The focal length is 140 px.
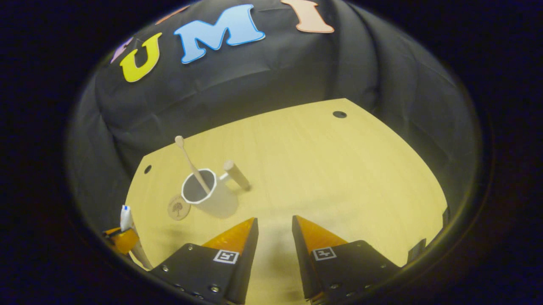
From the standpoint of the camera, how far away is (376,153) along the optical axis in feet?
0.929

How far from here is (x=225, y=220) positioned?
0.231 meters

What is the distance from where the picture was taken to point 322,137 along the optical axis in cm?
36.1

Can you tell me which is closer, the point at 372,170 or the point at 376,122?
the point at 372,170

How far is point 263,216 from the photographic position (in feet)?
0.761

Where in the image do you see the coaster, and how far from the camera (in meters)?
[178, 207], 0.255 meters

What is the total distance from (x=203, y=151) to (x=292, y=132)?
29.1 cm

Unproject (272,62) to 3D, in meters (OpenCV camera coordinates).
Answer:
(0.000, -0.416, 0.413)

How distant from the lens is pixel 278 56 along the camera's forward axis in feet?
1.305

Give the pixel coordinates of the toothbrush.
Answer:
(188, 159)

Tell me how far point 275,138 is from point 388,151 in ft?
1.123

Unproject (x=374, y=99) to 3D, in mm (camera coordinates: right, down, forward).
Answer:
(599, -375, 561)

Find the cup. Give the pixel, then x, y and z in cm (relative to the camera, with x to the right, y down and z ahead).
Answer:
(208, 197), at (-9.5, 7.0, 17.8)

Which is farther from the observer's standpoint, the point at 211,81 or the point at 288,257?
the point at 211,81

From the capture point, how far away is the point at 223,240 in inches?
3.47

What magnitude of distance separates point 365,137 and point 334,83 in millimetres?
361

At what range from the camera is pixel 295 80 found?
18.84 inches

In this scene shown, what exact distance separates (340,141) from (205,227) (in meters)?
0.405

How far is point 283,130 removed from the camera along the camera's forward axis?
1.355 feet
